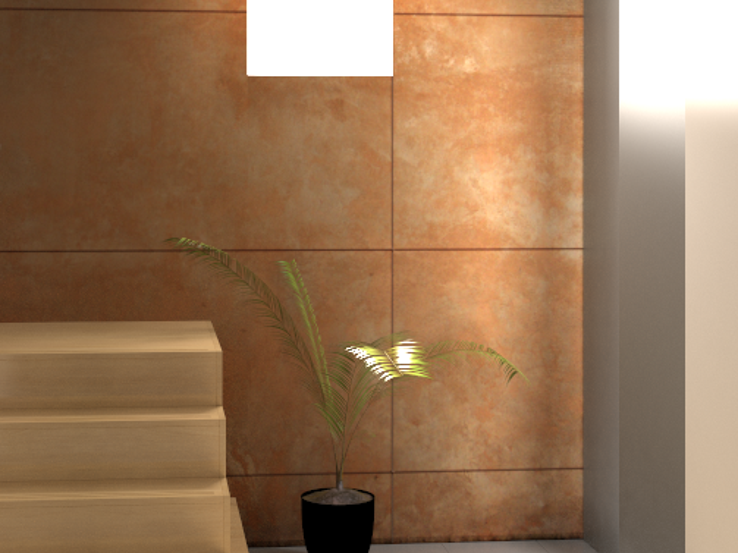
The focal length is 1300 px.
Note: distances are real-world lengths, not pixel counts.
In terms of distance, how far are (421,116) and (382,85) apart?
0.68 feet

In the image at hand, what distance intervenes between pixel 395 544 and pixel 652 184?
1.93 meters

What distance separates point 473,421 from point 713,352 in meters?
1.89

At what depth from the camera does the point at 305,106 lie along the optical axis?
5.28 metres

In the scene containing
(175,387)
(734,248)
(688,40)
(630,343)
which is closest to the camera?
(734,248)

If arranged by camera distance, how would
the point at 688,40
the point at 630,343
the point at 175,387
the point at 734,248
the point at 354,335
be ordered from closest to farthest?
the point at 734,248, the point at 688,40, the point at 175,387, the point at 630,343, the point at 354,335

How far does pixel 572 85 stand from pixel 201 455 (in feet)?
7.81

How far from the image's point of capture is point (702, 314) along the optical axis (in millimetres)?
3783

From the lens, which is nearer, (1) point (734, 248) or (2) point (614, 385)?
(1) point (734, 248)

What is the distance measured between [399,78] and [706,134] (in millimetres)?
1860

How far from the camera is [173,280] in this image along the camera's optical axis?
207 inches

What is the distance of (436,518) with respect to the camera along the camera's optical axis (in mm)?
5482

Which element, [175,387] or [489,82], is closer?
[175,387]

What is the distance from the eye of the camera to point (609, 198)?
16.9ft

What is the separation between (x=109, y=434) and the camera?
13.1ft

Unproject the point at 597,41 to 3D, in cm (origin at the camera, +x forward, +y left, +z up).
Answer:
(526, -92, 95)

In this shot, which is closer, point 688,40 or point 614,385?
point 688,40

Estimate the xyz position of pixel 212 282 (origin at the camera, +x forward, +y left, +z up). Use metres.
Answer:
(5.27, 0.64, -0.02)

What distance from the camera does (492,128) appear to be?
17.8 feet

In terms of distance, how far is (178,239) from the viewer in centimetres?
524

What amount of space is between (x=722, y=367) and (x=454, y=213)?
6.31ft

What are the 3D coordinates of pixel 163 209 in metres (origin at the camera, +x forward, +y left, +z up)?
(5.22, 0.83, 0.27)

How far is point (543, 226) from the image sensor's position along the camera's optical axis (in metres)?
5.47
